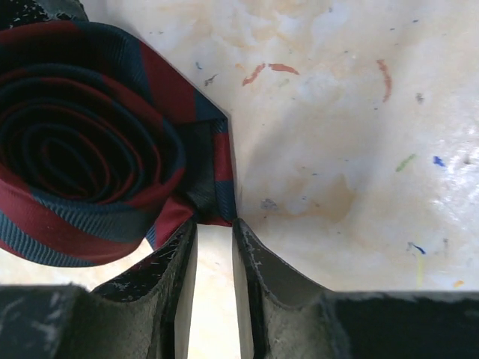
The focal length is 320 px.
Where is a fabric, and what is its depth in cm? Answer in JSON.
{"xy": [87, 141], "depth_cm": 12.2}
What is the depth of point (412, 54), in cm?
10.0
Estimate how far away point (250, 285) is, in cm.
8.4
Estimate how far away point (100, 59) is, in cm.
13.2
